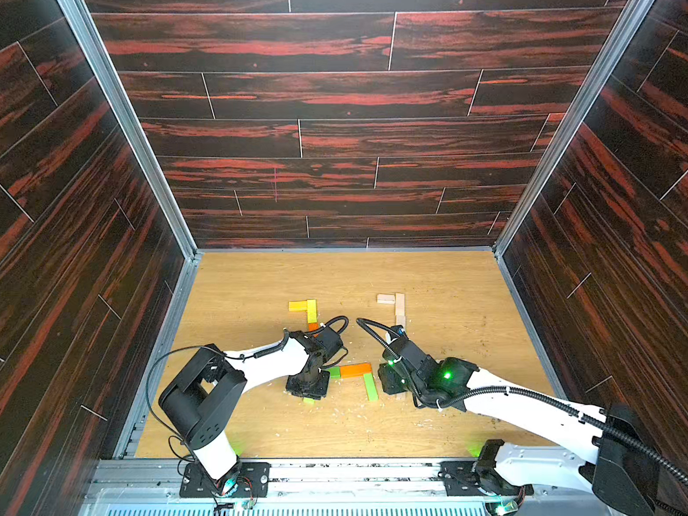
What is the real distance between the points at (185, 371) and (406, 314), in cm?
72.2
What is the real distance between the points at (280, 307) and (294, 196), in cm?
36.6
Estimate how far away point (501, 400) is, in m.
0.502
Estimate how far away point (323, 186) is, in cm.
101.9
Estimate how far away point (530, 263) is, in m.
1.060
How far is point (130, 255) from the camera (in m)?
0.892
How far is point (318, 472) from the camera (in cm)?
77.8
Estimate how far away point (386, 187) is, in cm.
102.3
